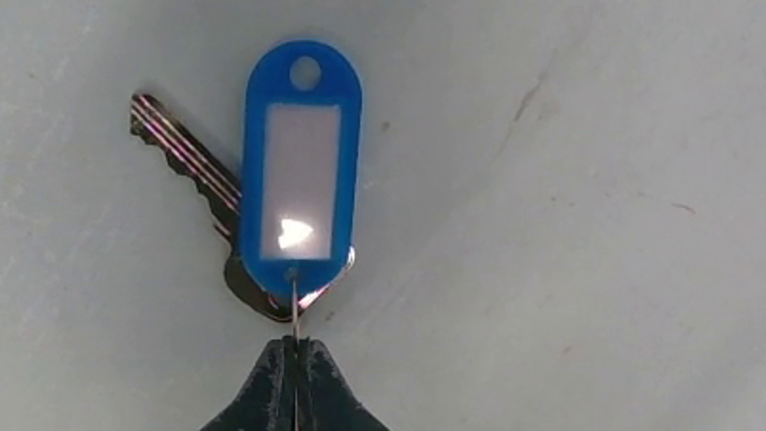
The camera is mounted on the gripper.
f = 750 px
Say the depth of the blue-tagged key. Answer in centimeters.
The depth of the blue-tagged key is 13.7 cm.
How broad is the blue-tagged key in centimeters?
The physical width of the blue-tagged key comes out to 2.2 cm.
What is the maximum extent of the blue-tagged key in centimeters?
Based on the photo, the length of the blue-tagged key is estimated at 4.8 cm.
